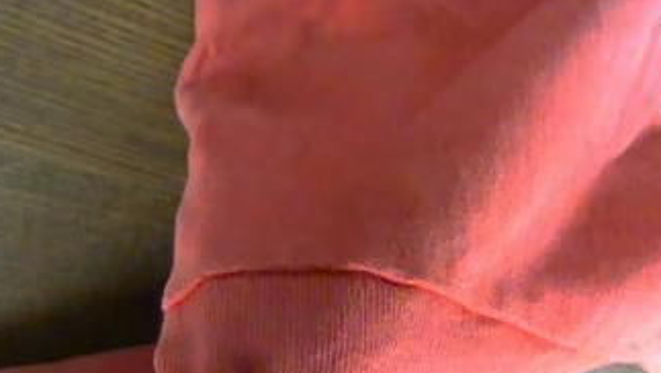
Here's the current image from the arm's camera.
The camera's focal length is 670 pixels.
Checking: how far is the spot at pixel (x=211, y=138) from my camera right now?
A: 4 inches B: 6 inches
B
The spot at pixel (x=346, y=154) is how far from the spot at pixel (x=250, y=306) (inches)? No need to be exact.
2 inches.
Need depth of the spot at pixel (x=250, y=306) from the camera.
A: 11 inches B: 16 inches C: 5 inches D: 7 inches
C
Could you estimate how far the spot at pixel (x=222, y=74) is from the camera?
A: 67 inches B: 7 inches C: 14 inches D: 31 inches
B
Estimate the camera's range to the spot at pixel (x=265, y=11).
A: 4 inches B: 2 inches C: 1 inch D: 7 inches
D
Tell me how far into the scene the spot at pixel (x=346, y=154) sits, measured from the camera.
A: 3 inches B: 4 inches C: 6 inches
C
